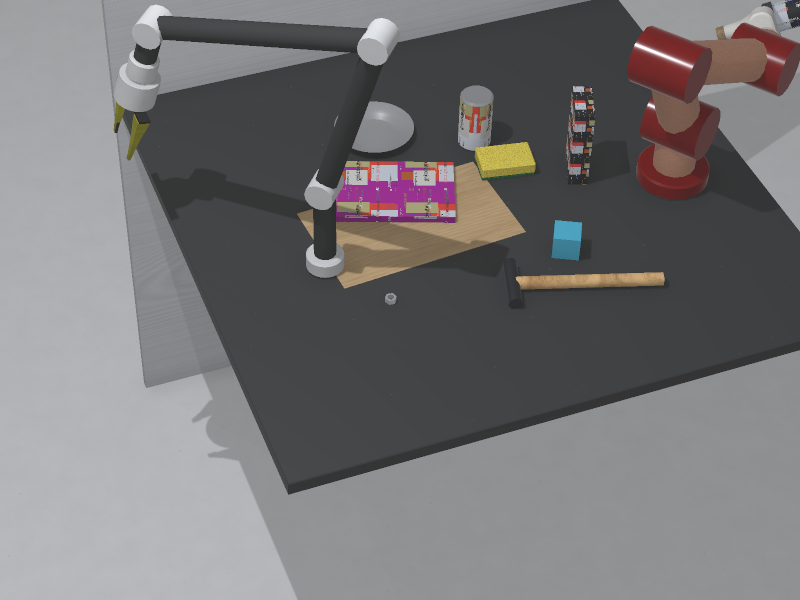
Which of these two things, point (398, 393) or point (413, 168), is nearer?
point (398, 393)

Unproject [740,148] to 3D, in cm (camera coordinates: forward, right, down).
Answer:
(515.9, 93.5, -41.6)

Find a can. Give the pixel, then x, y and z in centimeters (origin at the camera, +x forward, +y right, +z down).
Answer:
(475, 117), at (372.4, 15.0, -36.2)

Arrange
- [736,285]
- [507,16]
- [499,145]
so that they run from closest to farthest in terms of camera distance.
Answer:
[736,285] → [499,145] → [507,16]

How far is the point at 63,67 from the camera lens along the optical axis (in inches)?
210.72

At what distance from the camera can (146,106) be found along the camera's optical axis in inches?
134.25

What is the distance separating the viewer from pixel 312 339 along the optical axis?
11.179 feet

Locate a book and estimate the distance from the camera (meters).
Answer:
(397, 192), 3.673 meters

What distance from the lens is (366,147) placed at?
12.413 feet

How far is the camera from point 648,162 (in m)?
3.723

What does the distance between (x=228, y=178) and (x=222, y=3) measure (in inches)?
14.57

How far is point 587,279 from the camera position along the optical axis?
3499mm

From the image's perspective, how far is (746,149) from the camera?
5156mm

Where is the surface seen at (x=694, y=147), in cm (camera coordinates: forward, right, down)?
(359.3, 56.3, -29.2)

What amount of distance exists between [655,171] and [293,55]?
0.815m

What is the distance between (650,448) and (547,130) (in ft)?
3.026

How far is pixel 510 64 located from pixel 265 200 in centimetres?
66.8

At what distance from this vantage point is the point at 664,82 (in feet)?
11.171

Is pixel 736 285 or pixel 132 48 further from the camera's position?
pixel 132 48
